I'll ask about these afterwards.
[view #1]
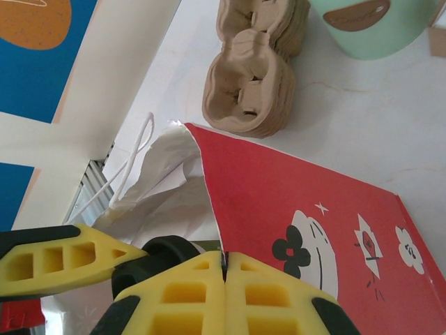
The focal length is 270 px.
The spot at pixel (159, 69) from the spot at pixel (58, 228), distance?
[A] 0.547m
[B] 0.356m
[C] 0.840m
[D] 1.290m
A
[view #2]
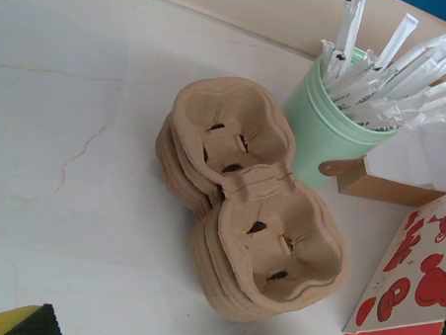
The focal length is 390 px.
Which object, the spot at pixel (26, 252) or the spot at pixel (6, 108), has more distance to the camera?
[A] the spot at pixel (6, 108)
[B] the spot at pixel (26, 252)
A
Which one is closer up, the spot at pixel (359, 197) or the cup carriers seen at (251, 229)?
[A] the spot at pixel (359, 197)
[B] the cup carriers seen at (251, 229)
B
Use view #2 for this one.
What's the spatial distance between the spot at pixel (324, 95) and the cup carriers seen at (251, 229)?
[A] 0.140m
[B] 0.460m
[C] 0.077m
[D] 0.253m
A
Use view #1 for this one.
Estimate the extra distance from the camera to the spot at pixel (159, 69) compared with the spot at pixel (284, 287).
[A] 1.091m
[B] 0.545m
B
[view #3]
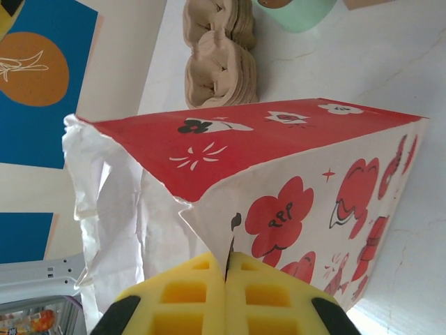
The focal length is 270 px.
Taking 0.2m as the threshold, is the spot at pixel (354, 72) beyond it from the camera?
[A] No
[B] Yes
B
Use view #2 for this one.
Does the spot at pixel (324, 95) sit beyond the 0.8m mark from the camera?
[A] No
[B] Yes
A
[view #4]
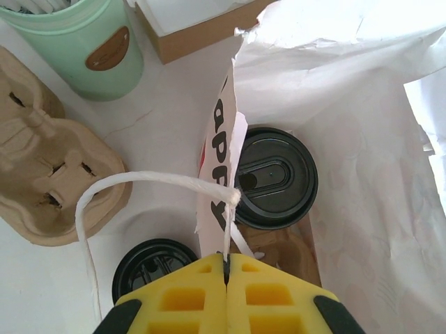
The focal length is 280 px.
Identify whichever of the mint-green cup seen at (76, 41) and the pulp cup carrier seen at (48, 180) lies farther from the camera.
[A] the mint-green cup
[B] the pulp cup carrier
B
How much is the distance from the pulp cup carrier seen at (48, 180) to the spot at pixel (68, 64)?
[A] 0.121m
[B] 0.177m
A
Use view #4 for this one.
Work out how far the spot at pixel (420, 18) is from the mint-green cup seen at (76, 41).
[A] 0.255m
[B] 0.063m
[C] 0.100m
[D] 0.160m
A
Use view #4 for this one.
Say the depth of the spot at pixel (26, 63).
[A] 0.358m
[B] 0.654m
A
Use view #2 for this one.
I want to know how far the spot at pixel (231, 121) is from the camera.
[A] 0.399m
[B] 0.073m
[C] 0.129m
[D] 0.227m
A
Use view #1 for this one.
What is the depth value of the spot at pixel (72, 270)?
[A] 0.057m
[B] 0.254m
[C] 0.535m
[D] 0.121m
D
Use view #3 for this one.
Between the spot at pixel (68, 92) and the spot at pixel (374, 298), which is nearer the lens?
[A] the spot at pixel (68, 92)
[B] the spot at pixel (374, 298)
B
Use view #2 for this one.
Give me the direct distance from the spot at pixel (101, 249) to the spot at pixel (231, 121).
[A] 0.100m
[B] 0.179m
B
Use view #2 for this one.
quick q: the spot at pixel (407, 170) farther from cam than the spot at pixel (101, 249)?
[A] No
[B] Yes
B
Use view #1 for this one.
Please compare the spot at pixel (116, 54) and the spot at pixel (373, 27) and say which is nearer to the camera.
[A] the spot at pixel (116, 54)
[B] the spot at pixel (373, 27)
B
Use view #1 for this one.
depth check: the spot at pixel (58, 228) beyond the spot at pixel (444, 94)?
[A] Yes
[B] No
B
